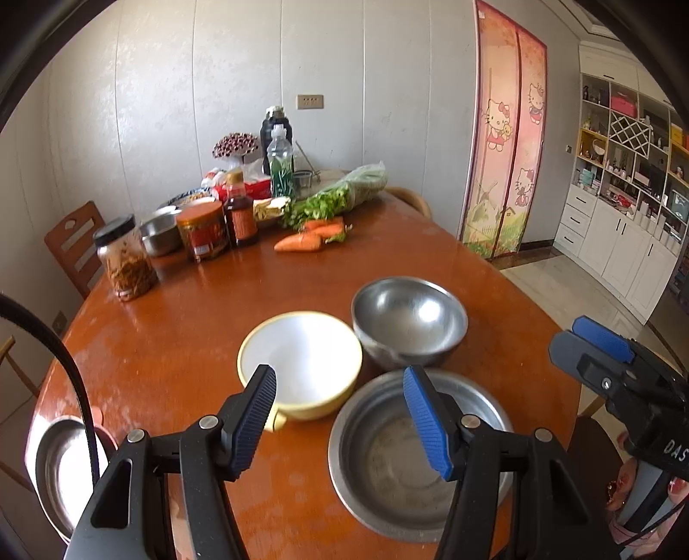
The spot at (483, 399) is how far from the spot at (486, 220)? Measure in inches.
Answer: 76.6 inches
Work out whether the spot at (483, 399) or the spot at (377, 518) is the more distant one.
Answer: The spot at (483, 399)
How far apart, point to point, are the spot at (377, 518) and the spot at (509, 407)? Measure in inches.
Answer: 7.3 inches
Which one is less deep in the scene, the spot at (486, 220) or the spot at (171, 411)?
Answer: The spot at (171, 411)
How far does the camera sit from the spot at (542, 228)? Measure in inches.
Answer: 80.6 inches
